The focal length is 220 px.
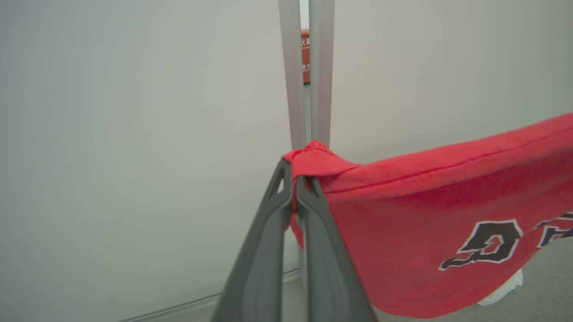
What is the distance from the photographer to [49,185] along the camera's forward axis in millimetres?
373

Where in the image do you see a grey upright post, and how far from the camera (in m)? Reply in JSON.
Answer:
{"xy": [321, 90], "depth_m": 0.393}

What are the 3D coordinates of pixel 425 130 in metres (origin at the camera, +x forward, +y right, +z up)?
(0.490, 0.315, 0.053)

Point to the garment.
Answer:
(425,214)

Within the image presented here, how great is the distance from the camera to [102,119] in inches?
13.32

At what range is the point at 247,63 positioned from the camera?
34.2 cm

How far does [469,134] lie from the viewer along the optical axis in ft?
1.732

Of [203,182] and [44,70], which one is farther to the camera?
[203,182]

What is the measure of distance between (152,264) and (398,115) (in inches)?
26.65

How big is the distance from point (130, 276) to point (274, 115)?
55.8 centimetres

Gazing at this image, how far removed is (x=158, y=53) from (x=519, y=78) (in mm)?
737

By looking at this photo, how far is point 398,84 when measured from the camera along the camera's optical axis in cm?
41.5

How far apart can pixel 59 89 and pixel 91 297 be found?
0.569 meters

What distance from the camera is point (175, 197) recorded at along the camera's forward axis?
0.444 metres

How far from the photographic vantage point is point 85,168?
372mm

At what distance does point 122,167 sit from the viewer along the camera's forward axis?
388mm

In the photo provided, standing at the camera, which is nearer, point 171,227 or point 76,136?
point 76,136

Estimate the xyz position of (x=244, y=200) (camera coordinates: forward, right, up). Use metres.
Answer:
(0.487, -0.094, -0.104)

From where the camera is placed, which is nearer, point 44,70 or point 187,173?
point 44,70
